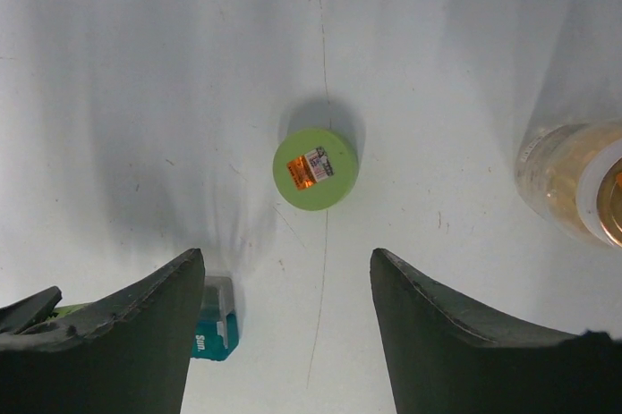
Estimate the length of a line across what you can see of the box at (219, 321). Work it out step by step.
Actual span ≈ 5.9 cm
Edges: (213, 360), (227, 276)
Apparent span = sqrt((227 - 213)^2 + (360 - 276)^2) = 85 px
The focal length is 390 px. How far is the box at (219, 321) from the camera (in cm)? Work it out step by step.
Depth = focal length * actual span / apparent span = 390 * 5.9 / 85 = 27.1 cm
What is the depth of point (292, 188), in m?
0.23
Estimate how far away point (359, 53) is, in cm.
22.1
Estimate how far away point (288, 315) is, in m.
0.27
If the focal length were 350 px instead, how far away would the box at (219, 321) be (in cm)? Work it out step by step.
Depth = focal length * actual span / apparent span = 350 * 5.9 / 85 = 24.3 cm
